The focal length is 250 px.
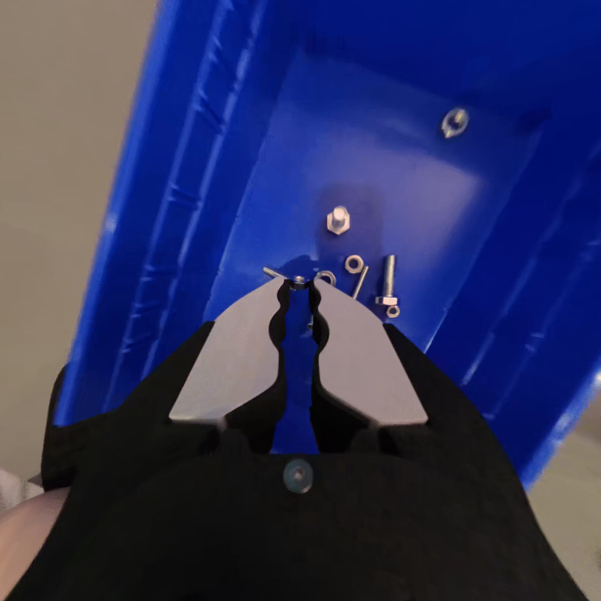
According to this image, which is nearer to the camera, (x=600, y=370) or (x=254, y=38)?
(x=600, y=370)

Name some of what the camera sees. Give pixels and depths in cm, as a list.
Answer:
- short bolt (387, 279): 18.8 cm
- small hex nut (298, 283): 13.6 cm
- bin floor (390, 195): 19.0 cm
- thin bolt (360, 282): 19.4 cm

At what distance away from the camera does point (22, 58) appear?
0.692 ft

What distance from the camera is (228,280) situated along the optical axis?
214mm

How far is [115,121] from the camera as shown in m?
0.209

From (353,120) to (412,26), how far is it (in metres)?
0.054

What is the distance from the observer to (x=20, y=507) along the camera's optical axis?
23.5 centimetres

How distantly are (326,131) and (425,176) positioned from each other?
3.14 inches

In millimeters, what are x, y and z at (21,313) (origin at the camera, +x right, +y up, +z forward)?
(-276, -13, 249)

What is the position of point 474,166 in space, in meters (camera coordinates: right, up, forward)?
(0.124, 0.096, 0.180)

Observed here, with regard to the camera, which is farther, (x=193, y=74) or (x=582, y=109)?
(x=582, y=109)

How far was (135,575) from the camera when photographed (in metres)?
0.037

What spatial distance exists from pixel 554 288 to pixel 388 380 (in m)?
0.115

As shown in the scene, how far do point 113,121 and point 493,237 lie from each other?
1.024 feet

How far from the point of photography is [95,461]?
2.11 inches

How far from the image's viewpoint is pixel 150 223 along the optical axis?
0.130 metres

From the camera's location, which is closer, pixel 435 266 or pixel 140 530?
pixel 140 530

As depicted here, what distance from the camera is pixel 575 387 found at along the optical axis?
10.0cm
